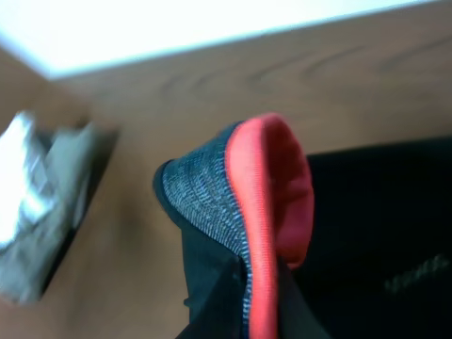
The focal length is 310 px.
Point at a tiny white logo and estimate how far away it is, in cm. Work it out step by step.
Pixel: (437, 263)
Edges: (385, 289), (446, 259)
Apparent span = √((446 − 385)² + (289 − 259)²) = 68 px
Real span ≈ 5.6 cm
Depth = focal length × real span / apparent span = 310 × 5.6 / 68 = 25.5 cm
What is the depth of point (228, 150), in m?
0.099
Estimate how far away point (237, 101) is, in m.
0.458
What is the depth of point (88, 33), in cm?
65.1
